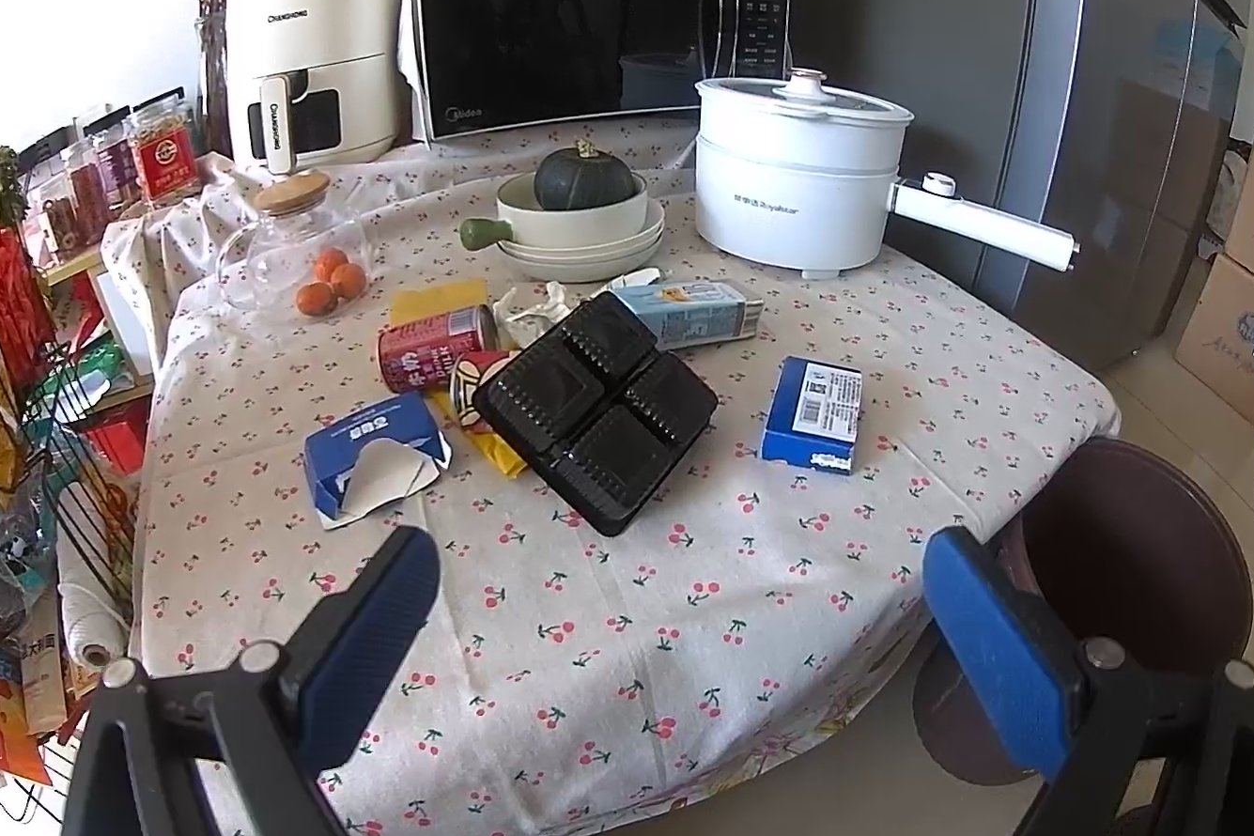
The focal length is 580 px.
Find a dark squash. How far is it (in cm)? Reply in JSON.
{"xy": [576, 178], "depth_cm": 51.8}
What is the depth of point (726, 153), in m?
0.54
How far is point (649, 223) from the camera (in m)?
0.57
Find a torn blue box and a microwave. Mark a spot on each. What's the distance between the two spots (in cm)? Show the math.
Torn blue box: pixel (816, 403), depth ≈ 36.8 cm
Microwave: pixel (555, 13), depth ≈ 53.7 cm
Offset in the image plane ≈ 46.9 cm
Depth offset = 53.7 - 36.8 = 16.9 cm
Straight-line distance = √(offset in the image plane² + depth offset²) = √(46.9² + 16.9²) = 49.9 cm
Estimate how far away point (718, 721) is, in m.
0.25
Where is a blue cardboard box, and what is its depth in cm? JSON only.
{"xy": [383, 454], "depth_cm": 33.4}
